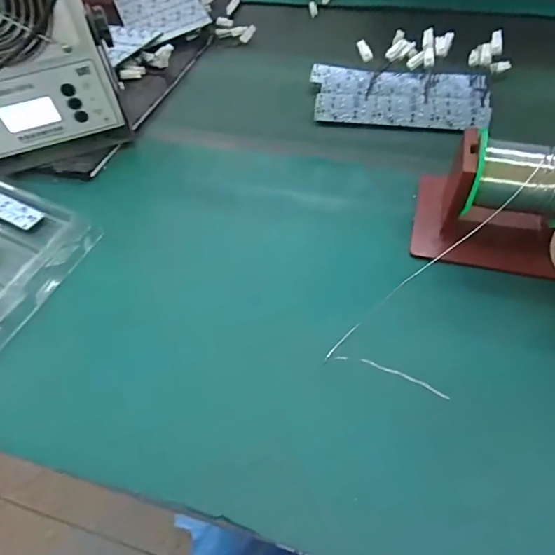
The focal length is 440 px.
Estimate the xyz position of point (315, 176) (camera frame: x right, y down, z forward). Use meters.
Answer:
(0.039, -0.104, 0.453)

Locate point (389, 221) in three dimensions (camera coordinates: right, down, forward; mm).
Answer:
(106, -53, 411)

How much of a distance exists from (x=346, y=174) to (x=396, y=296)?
139 millimetres

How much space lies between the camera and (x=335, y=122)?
0.522 metres

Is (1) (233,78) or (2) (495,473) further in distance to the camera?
(1) (233,78)

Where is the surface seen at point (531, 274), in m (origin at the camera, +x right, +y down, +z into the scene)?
(0.205, -0.003, 0.354)

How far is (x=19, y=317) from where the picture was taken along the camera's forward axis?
1.253ft

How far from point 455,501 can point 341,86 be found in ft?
1.537

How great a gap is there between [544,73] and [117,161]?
19.33 inches

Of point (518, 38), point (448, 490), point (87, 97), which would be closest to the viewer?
point (448, 490)

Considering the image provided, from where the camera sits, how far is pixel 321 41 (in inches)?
26.29

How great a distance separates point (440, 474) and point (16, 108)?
0.547 metres

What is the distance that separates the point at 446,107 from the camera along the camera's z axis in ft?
1.640

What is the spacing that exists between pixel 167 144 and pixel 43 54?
14.9 centimetres

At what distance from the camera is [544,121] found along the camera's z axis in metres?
0.505

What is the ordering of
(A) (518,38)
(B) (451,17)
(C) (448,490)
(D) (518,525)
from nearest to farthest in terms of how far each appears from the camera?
(D) (518,525), (C) (448,490), (A) (518,38), (B) (451,17)

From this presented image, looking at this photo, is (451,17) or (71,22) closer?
(71,22)

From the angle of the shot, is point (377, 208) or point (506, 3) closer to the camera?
point (377, 208)

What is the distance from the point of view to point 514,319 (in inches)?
14.08

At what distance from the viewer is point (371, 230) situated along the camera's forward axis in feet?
1.349

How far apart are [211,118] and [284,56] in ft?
0.630

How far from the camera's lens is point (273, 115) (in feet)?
1.802

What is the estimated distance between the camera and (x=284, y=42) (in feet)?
2.210
